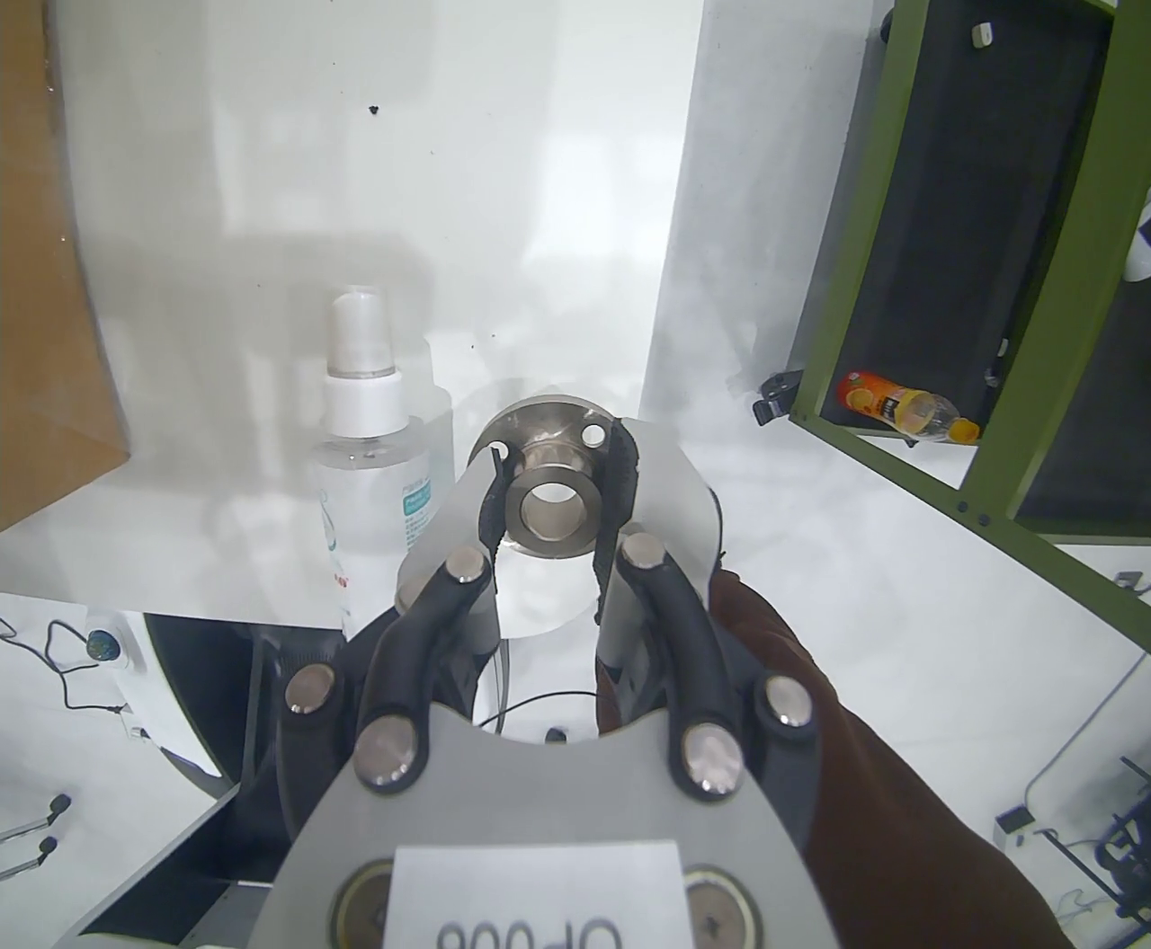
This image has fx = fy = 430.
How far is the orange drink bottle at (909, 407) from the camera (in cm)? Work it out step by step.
Physical size ≈ 6.3 cm
Edges: (900, 432), (917, 389)
Apparent size = √((917 - 900)² + (432 - 389)²) = 46 px
Distance from the camera = focal length × physical size / apparent size = 430 × 6.3 / 46 = 58.9 cm
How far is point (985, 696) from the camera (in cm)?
115.4
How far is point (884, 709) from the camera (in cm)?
113.7
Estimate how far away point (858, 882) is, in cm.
29.2
